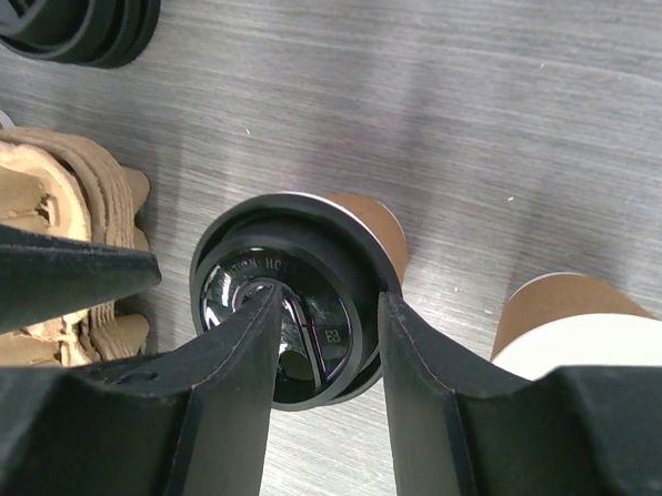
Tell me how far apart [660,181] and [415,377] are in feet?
0.628

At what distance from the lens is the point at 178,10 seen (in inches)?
10.15

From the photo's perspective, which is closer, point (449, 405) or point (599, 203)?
point (449, 405)

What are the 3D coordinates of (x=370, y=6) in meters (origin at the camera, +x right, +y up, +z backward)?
(0.020, 0.125, -0.223)

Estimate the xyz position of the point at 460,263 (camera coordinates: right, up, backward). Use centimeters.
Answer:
(7.2, -0.9, -24.0)

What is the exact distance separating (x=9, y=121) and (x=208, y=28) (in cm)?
17.7

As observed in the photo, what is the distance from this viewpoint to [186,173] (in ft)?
0.933

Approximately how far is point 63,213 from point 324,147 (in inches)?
6.93

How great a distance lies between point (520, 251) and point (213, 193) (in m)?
0.187

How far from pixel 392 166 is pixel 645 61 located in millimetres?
123

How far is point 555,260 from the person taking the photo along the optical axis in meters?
0.224

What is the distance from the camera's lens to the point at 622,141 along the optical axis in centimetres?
20.1

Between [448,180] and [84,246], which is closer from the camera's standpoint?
[84,246]

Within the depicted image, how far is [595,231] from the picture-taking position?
21.4 cm

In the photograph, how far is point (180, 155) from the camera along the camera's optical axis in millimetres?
283

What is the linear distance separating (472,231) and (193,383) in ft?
0.633

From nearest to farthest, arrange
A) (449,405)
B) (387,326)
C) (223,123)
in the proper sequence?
(449,405) → (387,326) → (223,123)

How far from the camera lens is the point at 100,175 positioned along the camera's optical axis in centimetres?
23.6

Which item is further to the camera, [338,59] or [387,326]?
[338,59]

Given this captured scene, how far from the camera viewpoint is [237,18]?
24.7 cm

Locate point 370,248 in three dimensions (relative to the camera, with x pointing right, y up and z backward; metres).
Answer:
(0.014, 0.000, -0.152)

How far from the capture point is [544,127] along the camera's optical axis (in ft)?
0.690

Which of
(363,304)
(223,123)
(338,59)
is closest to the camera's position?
(363,304)
